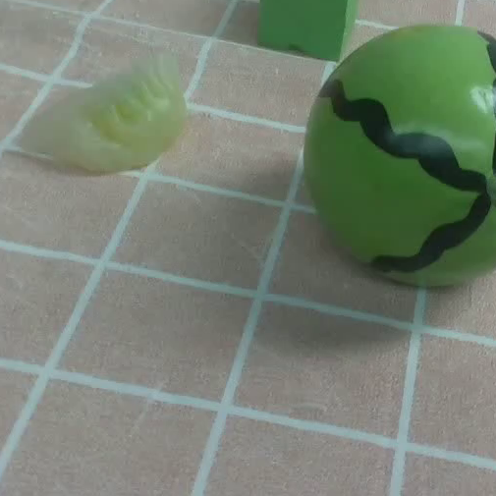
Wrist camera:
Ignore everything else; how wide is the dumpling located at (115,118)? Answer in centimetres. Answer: 3.1 centimetres
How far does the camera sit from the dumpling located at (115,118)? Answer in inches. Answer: 11.5 inches
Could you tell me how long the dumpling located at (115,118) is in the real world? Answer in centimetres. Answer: 5.2 centimetres
